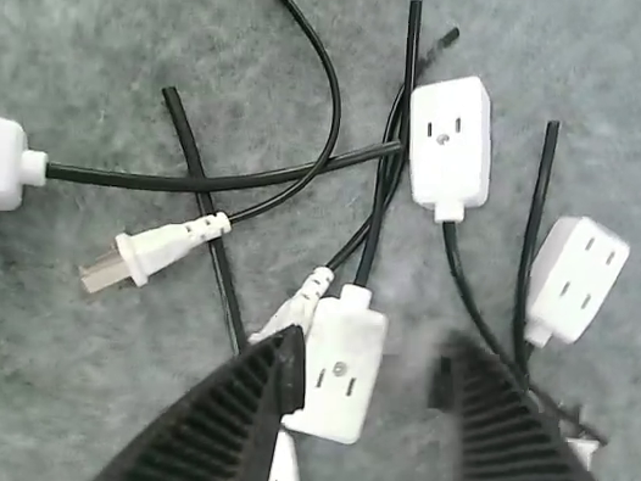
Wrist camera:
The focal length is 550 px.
Is the distance from the camera to point x=596, y=6 smaller than the distance from the camera to point x=297, y=263? No.
What's the distance to point x=631, y=441 from the camera position, in mm? Tell me briefly. About 246 mm.
distance camera point x=66, y=466
Measure in mm. Tell me briefly. Maybe 192 mm.
Guess how far point x=552, y=229 is from the lens. Measure in mm. Tell me briefly. 243 mm, roughly.
